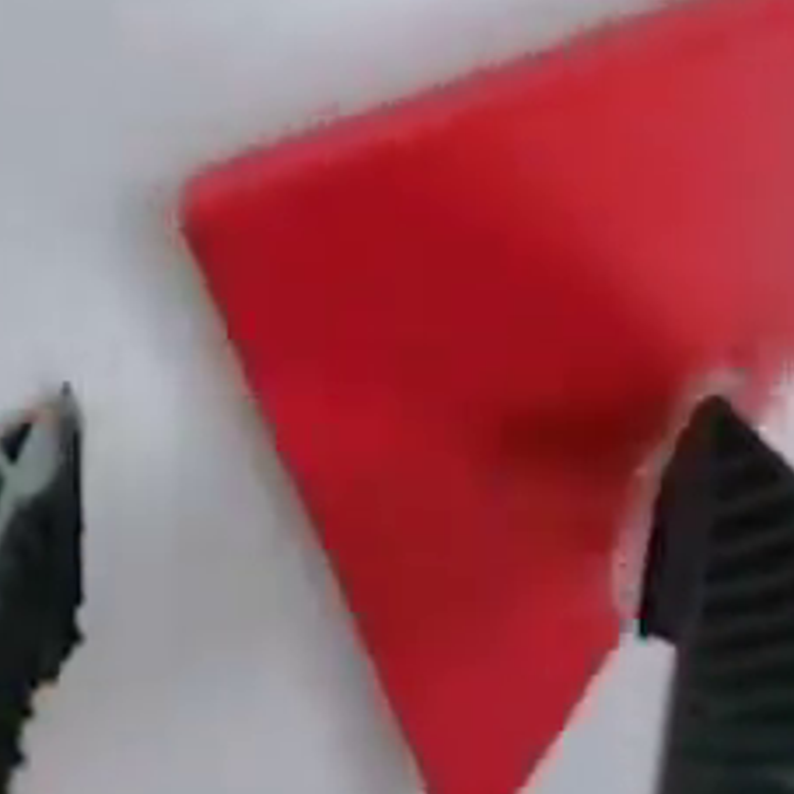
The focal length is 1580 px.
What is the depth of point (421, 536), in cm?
13.4
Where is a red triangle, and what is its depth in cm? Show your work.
Position in the image: (477, 285)
Edge pixels: (371, 113), (778, 380)
Apparent size = sqrt((778 - 371)^2 + (380 - 113)^2) = 487 px
True size: about 4.1 cm
Distance = focal length * true size / apparent size = 1580 * 4.1 / 487 = 13.3 cm
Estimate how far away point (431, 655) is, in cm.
13.9
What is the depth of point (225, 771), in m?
0.15
